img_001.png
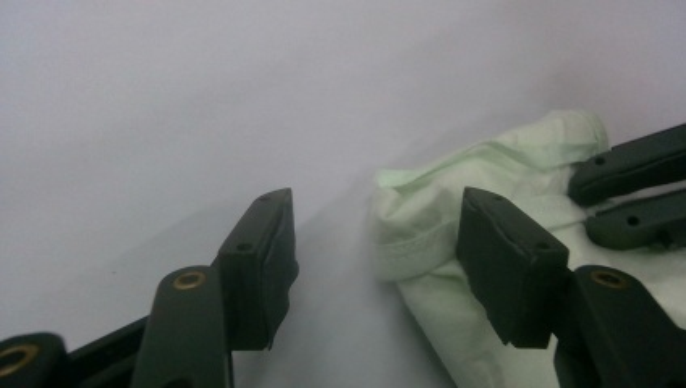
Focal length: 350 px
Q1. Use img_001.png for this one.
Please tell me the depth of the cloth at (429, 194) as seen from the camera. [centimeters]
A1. 9.9

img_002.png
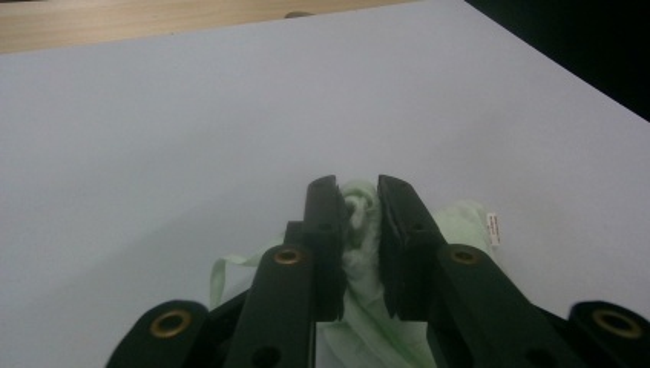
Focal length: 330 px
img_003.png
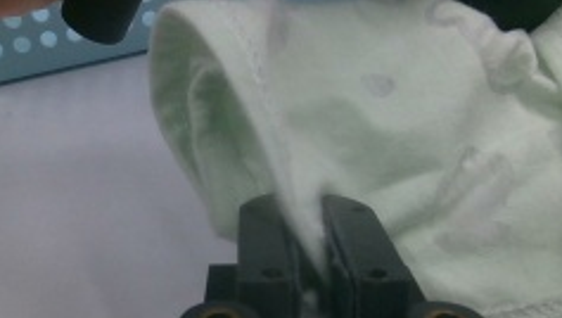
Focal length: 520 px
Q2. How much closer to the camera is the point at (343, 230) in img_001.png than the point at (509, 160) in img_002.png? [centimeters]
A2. 13.9

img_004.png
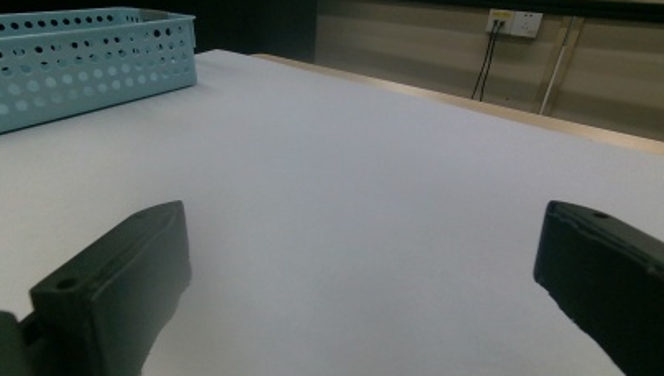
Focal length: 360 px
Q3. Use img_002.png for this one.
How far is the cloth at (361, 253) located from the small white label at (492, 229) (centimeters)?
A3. 14.0

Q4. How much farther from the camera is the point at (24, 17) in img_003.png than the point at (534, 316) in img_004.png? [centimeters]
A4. 10.4

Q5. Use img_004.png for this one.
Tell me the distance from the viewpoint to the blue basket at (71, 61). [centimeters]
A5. 35.3

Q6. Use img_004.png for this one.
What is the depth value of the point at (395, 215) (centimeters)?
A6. 23.9

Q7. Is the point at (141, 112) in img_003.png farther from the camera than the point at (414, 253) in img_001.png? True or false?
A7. True.

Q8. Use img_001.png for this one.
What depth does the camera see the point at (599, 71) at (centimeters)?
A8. 20.9

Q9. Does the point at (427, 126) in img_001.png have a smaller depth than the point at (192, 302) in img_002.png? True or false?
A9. False.

